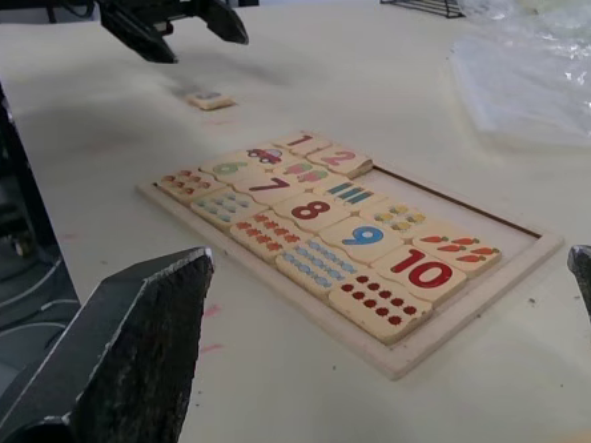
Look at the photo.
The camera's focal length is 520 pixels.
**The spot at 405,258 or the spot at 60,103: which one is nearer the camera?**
the spot at 405,258

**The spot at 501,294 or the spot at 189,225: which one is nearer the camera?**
the spot at 501,294

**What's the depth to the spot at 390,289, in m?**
about 0.213m

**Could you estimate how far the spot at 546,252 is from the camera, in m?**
about 0.239m

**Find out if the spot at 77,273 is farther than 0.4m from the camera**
no

